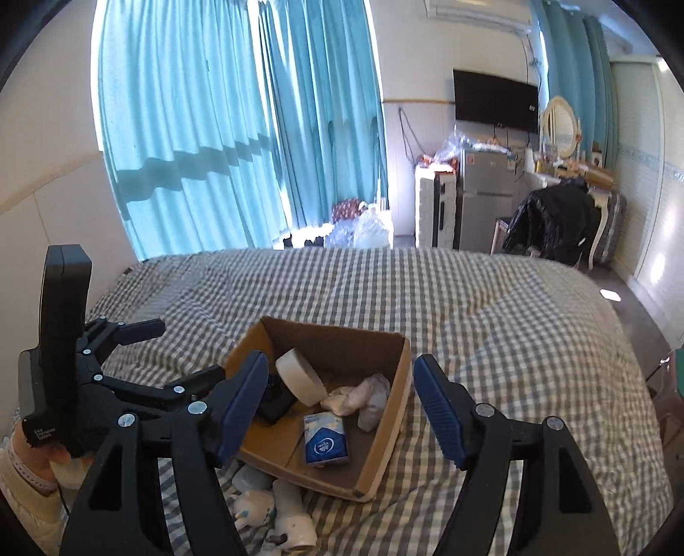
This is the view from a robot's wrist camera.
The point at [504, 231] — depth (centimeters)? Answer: About 128.5 centimeters
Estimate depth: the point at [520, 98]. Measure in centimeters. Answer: About 127.7 centimeters
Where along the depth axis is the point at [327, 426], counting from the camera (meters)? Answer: About 0.305 meters
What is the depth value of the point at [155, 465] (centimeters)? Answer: About 5.6 centimeters
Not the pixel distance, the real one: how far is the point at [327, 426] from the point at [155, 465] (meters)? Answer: About 0.278 meters
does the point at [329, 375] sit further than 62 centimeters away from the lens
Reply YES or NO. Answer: NO
